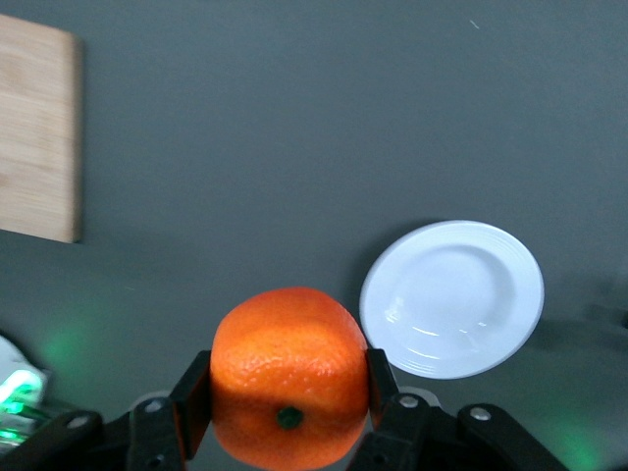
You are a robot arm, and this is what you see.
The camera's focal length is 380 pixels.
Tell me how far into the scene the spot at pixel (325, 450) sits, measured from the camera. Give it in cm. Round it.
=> 14
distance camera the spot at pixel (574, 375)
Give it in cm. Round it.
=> 54
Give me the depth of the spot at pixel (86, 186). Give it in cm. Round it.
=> 45
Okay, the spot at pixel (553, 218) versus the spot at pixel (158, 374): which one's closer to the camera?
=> spot at pixel (553, 218)
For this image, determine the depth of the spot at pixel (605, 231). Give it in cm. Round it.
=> 47
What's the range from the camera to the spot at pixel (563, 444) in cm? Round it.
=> 58
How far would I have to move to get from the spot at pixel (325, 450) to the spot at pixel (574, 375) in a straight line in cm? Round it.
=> 56
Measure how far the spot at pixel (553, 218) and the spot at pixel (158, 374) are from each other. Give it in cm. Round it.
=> 57
